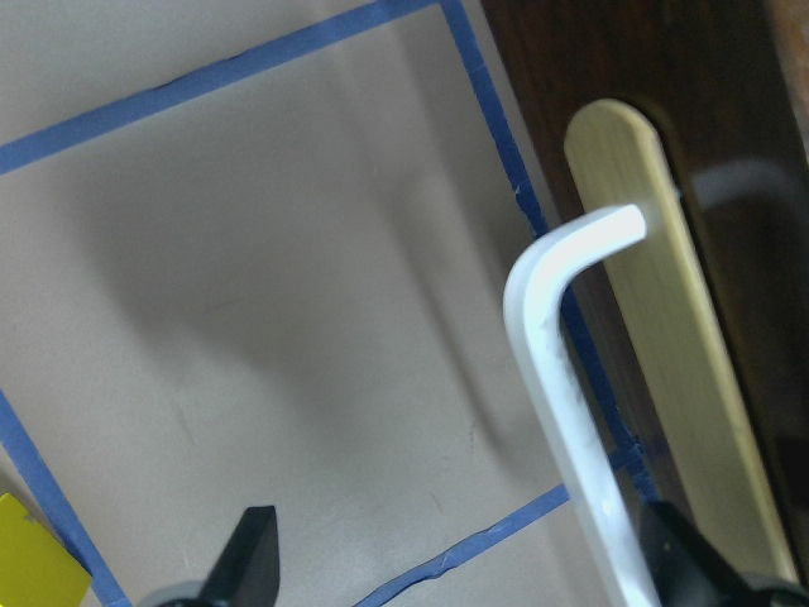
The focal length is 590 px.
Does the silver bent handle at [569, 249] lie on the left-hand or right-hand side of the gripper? Confirmed: right.
